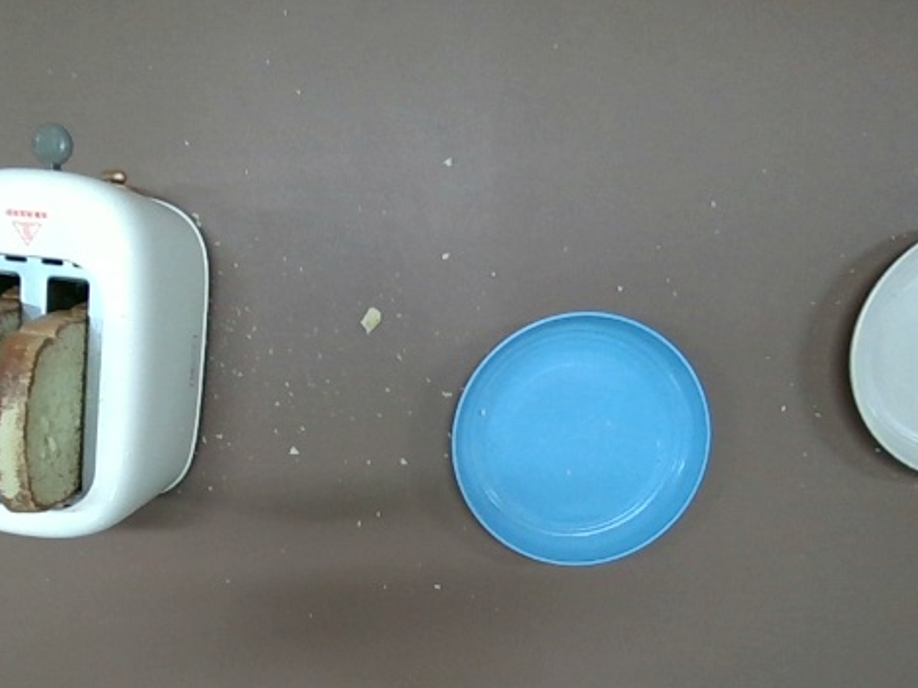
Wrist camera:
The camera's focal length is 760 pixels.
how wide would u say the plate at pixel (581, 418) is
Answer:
197 millimetres
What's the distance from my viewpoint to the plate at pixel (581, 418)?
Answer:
594 millimetres
